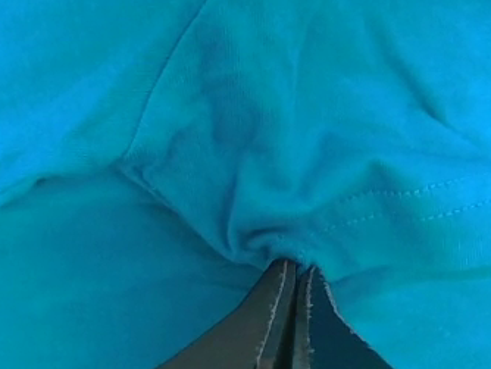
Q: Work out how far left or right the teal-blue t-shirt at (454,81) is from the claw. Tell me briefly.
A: It comes to 0.041 meters to the right.
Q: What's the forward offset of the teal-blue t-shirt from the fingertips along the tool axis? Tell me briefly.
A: The teal-blue t-shirt is 0.043 meters ahead.
